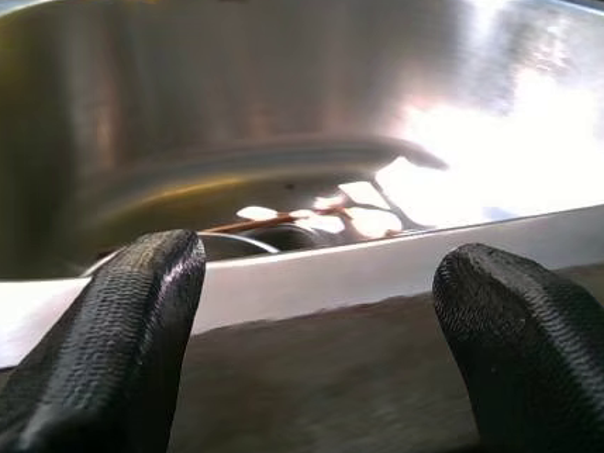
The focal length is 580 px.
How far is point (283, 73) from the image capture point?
591 millimetres

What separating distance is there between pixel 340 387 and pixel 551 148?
0.408 metres

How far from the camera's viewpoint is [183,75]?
0.563m

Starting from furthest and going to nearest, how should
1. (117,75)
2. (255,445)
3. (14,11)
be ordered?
(117,75) > (14,11) > (255,445)

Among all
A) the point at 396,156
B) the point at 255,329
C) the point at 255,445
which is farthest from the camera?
the point at 396,156

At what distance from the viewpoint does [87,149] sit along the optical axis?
0.517 meters

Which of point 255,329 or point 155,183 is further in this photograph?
point 155,183

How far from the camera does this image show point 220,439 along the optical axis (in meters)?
0.101

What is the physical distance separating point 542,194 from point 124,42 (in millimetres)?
391

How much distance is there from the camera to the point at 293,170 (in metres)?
0.620

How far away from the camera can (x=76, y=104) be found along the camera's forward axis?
0.498 m

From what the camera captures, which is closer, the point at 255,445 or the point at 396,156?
the point at 255,445

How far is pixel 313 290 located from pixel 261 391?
0.101 feet

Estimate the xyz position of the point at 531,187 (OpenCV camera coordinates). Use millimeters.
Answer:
(192, -33, 487)

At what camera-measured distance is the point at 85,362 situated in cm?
6.2

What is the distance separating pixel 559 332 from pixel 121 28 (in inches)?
20.60

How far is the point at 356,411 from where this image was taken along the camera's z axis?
10.7 cm

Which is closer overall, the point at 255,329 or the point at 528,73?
the point at 255,329

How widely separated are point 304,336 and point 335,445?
1.01 inches

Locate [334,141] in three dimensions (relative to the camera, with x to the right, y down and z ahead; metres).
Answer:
(0.035, -0.093, 0.625)

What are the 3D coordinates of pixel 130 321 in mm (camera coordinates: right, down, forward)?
(-21, 11, 68)

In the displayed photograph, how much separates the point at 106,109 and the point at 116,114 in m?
0.012

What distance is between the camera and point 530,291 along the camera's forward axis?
0.258ft
